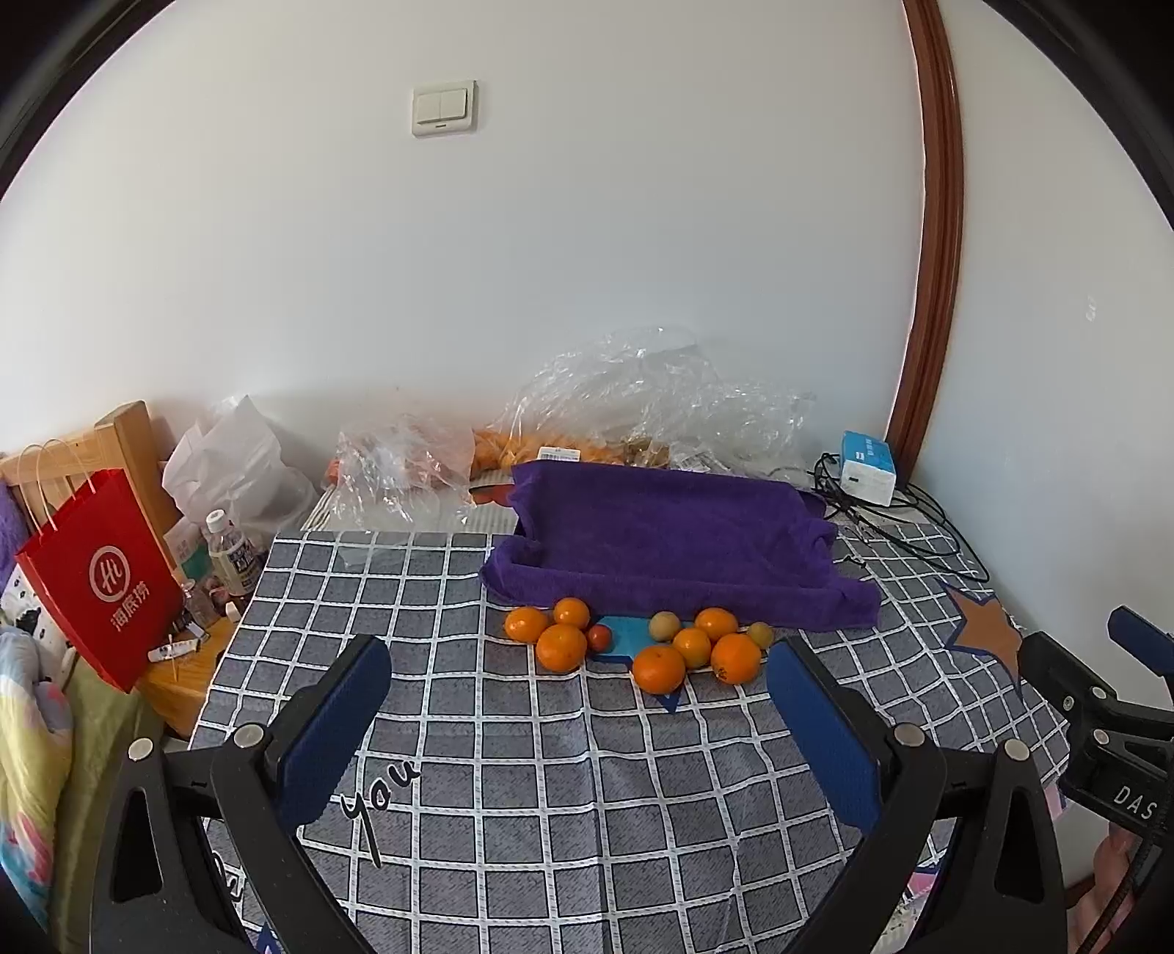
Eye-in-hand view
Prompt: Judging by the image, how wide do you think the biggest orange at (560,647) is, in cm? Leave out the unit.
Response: 4.1

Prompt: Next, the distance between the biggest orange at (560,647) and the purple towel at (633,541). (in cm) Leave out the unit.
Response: 18.0

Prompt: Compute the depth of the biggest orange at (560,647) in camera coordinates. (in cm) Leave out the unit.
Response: 34.0

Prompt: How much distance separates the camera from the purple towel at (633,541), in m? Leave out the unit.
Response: 0.488

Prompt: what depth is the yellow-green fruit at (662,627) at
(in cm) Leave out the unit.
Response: 36.9

